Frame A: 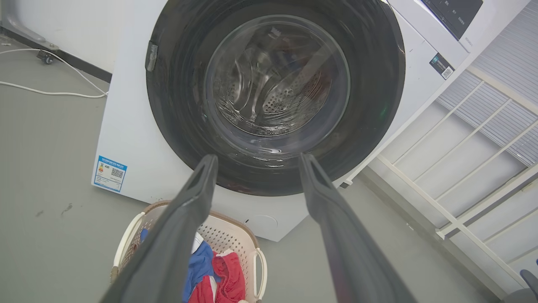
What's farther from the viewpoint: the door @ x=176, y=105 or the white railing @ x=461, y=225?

The white railing

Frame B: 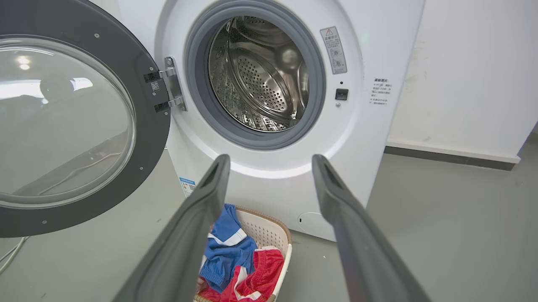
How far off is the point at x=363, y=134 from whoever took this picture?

~16.3 inches

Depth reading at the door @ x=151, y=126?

~19.9 inches

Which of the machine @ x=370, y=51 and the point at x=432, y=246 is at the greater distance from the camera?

The point at x=432, y=246

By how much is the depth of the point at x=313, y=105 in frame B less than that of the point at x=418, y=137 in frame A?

47.0 inches

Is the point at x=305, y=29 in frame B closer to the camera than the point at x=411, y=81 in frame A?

Yes

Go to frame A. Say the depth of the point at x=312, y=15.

~13.8 inches

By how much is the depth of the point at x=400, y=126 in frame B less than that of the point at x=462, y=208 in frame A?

21.4 inches

